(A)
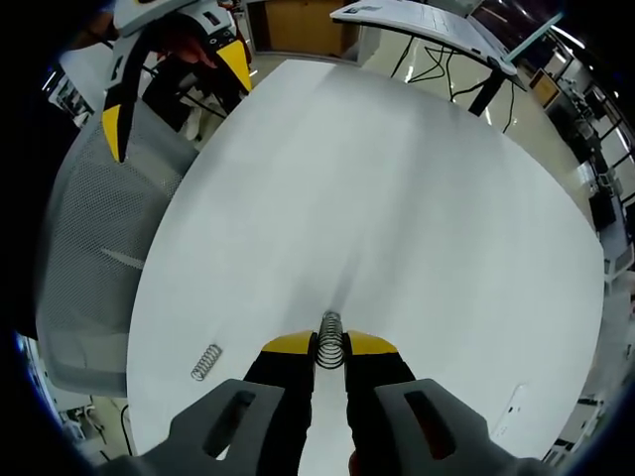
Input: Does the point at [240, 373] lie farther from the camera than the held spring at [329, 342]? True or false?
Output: True
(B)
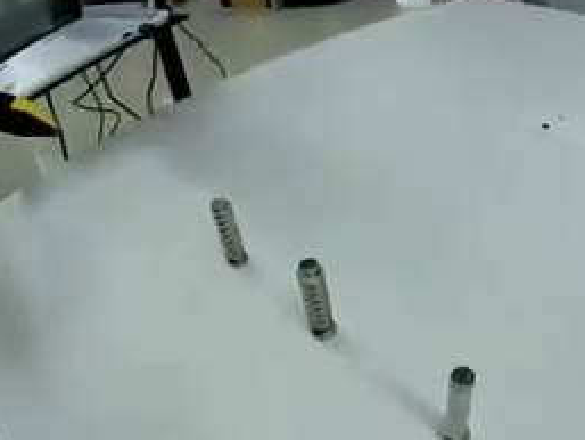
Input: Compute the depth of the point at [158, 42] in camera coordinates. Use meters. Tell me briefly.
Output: It's about 0.775 m away.
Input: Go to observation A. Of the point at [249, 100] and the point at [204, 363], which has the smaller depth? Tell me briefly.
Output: The point at [204, 363], I think.
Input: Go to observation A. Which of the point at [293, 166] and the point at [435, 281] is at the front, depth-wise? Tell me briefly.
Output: I'd say the point at [435, 281].
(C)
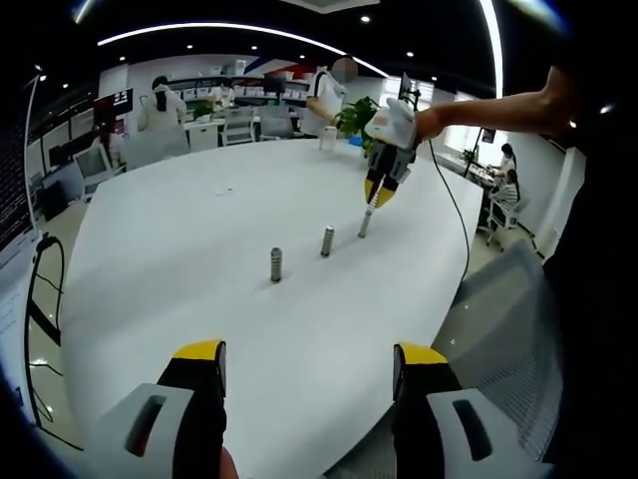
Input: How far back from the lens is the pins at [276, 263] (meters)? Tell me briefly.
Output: I'd say 0.284 m.
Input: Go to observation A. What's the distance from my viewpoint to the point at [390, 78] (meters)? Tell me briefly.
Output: 0.286 m, roughly.
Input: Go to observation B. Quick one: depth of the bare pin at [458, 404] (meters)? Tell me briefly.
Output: 0.198 m or so.
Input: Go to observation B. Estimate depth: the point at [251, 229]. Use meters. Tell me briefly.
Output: Close to 0.410 m.
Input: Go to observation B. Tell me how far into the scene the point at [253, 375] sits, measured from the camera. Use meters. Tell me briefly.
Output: It's about 0.285 m away.
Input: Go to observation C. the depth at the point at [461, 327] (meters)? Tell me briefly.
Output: About 0.308 m.
